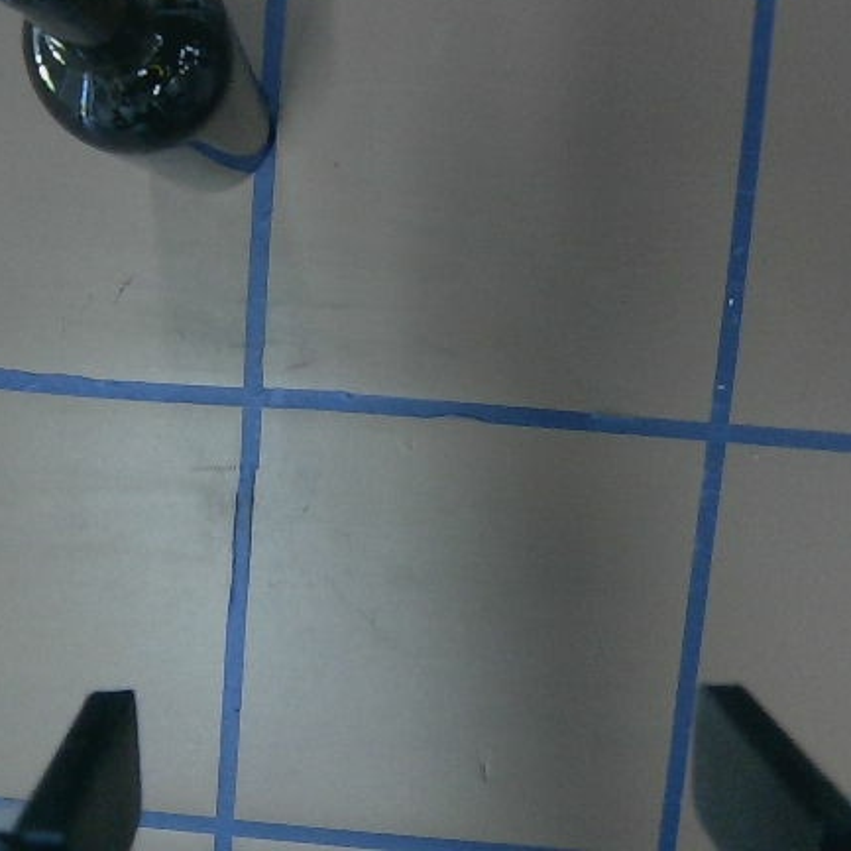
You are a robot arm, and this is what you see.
How far is the bottle beyond where the jaws currently end, along the gripper axis? A rough figure will do. Say it as you would aloud. Thirteen centimetres
Sideways, where's the bottle compared to the fingertips? A rough figure will do. Say it as you would aloud. Seven centimetres to the left
